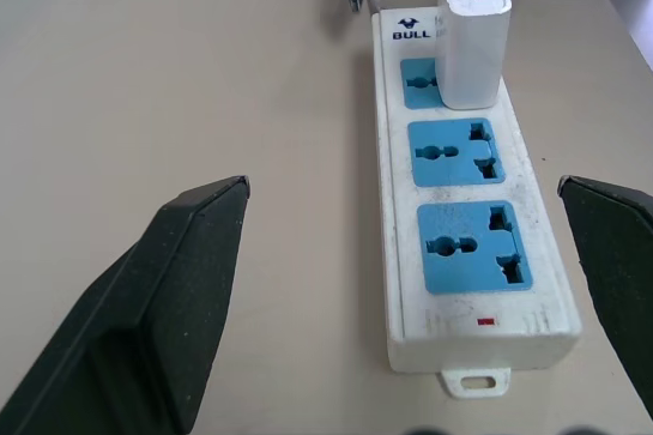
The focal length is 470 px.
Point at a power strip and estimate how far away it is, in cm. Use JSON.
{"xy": [479, 300], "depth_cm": 14.3}
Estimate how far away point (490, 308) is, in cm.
14.2
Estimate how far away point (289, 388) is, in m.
0.165
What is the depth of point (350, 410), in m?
0.159
